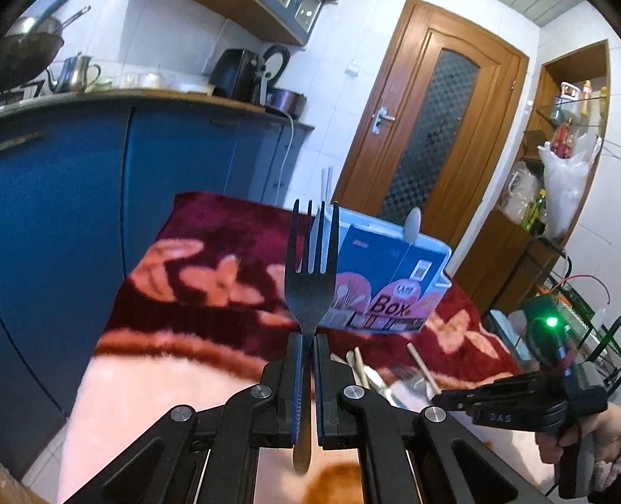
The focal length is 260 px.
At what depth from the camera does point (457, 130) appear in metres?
1.24

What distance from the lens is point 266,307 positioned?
0.29 meters

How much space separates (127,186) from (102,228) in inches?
4.45

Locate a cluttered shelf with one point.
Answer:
(560, 179)

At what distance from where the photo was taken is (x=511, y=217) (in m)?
1.05

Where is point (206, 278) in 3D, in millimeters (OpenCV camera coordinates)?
(-124, 29, 289)

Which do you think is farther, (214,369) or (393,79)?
(393,79)

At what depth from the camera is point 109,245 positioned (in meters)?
0.49

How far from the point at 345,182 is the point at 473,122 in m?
0.91

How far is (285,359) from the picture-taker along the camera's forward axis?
0.09 metres

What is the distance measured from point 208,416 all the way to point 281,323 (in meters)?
0.20

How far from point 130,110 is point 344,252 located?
1.726 ft

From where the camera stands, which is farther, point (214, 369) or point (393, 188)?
point (393, 188)

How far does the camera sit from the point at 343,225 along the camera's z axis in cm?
23.1

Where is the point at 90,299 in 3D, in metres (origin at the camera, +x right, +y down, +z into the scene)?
(-0.542, 0.102, 0.461)

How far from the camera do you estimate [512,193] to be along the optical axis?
1061mm

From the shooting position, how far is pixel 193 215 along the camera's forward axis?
0.40 metres

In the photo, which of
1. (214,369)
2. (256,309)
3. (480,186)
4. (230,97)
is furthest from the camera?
(480,186)

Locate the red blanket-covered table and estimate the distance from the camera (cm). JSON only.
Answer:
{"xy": [215, 255], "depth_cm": 32.6}

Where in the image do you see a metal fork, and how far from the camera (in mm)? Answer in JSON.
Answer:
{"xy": [316, 273], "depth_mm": 121}

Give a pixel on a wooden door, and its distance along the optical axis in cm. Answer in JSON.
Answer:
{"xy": [434, 146], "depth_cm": 132.5}
